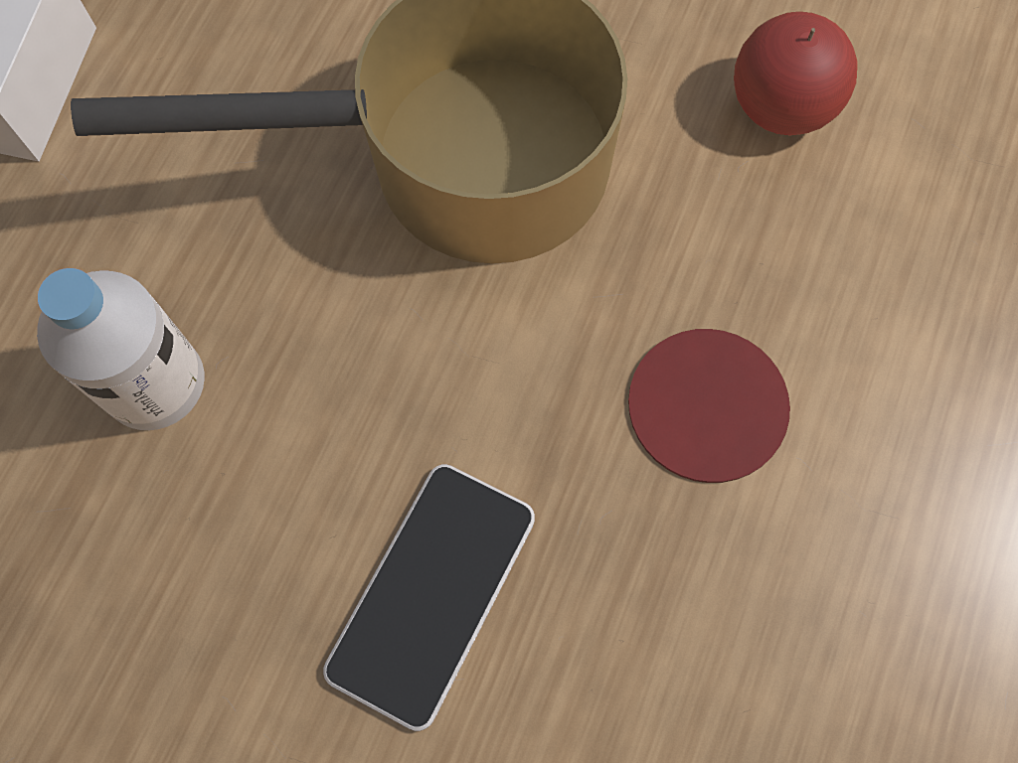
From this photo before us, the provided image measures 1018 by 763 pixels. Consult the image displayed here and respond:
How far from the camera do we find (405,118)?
0.753 metres

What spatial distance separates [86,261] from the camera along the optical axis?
722 mm

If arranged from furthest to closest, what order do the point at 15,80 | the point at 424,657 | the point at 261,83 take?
the point at 261,83
the point at 15,80
the point at 424,657

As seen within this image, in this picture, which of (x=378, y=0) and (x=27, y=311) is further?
(x=378, y=0)

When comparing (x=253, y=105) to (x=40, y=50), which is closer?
(x=253, y=105)

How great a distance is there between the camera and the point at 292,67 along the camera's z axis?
2.535 feet

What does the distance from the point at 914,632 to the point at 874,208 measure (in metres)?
0.288

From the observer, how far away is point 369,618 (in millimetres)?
635

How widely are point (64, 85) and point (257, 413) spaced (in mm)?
290

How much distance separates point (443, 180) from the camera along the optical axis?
73.7 centimetres

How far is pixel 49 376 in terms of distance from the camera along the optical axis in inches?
27.37

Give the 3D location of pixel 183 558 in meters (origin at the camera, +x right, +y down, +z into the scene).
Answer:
(-0.202, 0.110, 0.655)

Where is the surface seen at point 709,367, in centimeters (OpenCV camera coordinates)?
(13.1, -0.9, 69.0)

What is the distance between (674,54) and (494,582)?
40.8 centimetres

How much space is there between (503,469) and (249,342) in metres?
0.191

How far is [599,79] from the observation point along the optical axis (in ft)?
2.351

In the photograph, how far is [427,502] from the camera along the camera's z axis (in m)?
0.658
